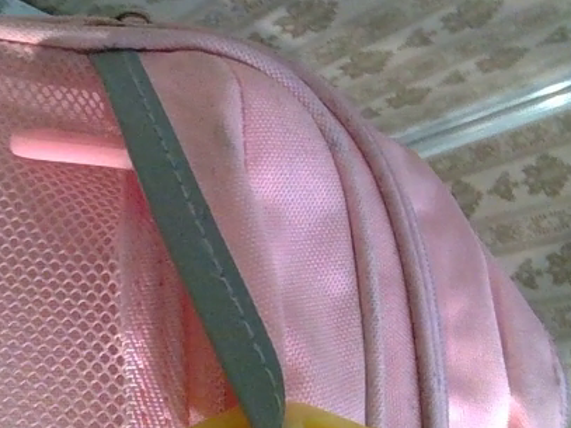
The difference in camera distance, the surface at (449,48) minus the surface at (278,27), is 4in.
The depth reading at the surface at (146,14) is 20in.
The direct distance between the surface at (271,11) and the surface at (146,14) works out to 5in.
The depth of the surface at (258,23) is 23in.
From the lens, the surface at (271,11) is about 22in away.
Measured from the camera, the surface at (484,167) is 35in away.
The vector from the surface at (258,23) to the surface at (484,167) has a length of 19in.
